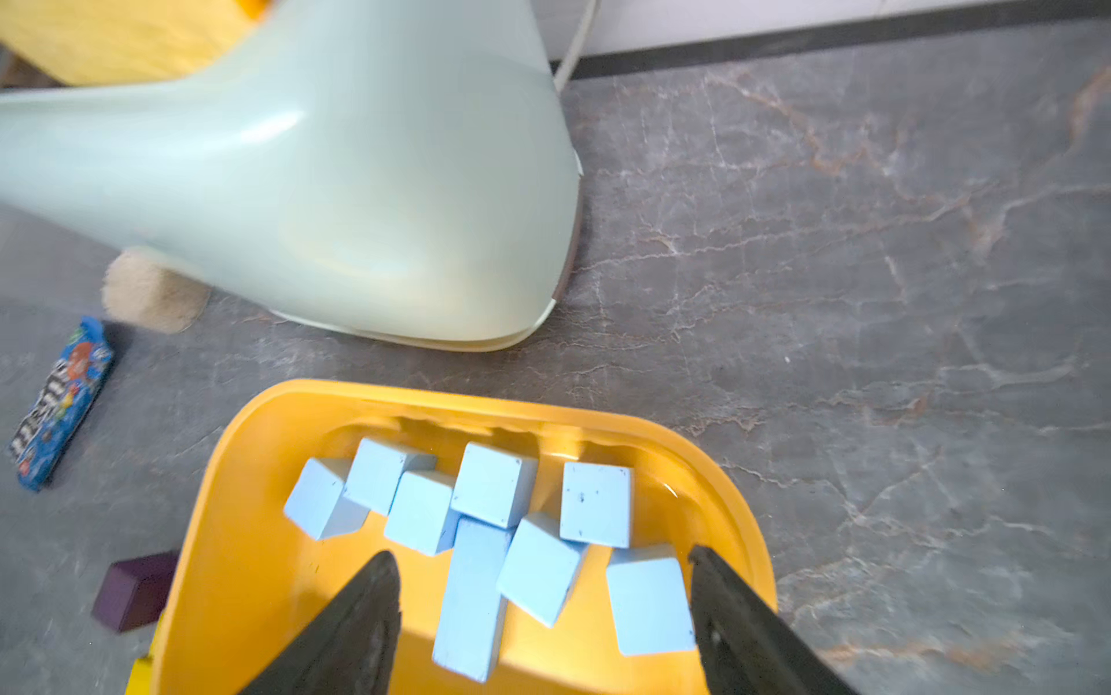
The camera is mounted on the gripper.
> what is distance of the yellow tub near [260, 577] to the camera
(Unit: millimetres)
212 mm
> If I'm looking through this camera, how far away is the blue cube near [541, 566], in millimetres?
168 mm
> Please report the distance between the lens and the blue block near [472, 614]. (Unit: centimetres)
18.4 cm
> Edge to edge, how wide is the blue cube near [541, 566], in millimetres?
31 mm
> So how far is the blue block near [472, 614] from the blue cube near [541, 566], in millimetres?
47 mm
